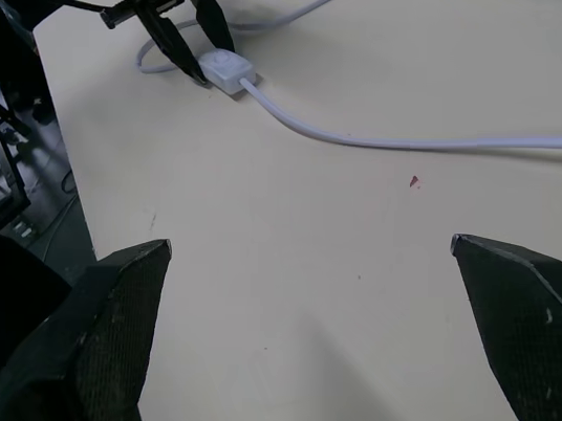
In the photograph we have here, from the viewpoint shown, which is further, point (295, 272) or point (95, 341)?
point (295, 272)

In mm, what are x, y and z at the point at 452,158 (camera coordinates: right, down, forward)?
(84, -25, 205)

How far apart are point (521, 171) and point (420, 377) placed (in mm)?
104

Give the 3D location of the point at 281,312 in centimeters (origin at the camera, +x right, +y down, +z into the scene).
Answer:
(0.0, 4.7, 18.8)

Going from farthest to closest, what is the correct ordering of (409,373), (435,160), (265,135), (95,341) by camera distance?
1. (265,135)
2. (435,160)
3. (409,373)
4. (95,341)

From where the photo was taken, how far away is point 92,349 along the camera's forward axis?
0.06 metres

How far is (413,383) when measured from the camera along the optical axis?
0.15 meters

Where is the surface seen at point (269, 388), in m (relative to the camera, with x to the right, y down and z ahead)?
(-0.005, 0.074, 0.170)

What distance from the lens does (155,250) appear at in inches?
3.56

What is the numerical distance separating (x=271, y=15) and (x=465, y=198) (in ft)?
0.83

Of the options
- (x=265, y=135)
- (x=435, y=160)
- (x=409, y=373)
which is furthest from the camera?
(x=265, y=135)

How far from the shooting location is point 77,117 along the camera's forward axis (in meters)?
0.38

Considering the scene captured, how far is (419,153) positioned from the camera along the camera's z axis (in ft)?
0.70

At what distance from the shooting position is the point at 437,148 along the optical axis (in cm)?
21.1

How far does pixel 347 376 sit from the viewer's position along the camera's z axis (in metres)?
0.16

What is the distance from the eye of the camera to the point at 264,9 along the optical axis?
0.37 metres

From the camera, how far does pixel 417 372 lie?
153 millimetres

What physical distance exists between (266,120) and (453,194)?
134 millimetres

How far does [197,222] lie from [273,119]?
0.09m

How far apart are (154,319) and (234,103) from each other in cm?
23.8

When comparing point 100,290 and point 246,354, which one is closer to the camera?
point 100,290

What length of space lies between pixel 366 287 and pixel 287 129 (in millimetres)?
123

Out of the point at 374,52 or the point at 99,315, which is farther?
the point at 374,52
